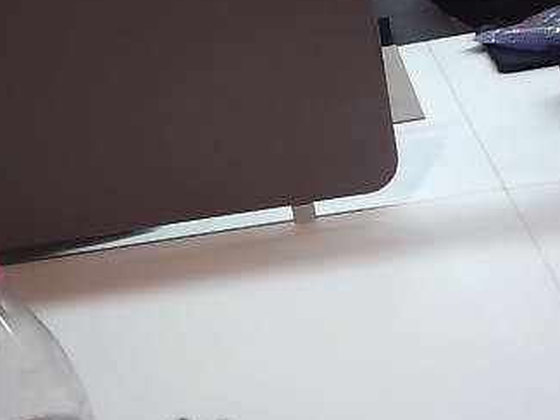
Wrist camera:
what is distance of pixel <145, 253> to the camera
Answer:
81.0 cm.
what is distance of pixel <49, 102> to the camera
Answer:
74.9 cm.
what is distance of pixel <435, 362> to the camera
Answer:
55.0 cm.
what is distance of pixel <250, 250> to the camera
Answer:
76.7 cm.
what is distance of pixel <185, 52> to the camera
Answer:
71.9 cm.
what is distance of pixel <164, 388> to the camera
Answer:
58.5 cm.
